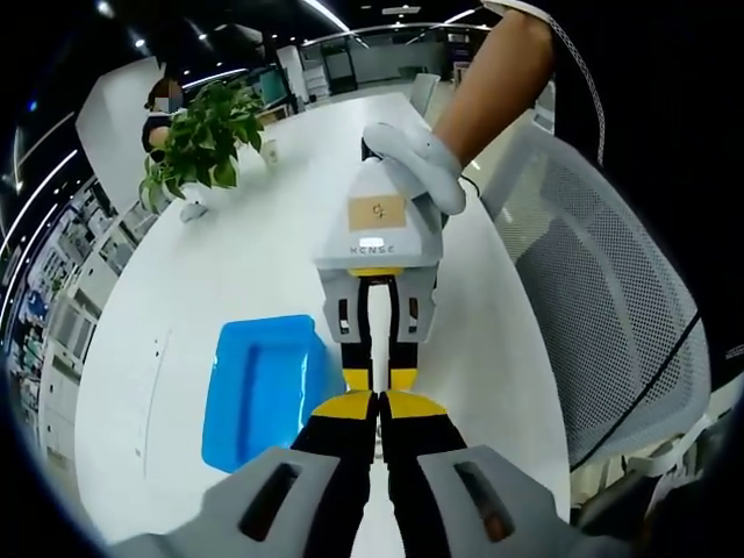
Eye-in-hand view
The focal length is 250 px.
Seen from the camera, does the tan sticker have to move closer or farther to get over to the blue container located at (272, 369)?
farther
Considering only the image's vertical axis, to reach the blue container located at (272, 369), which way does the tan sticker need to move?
down
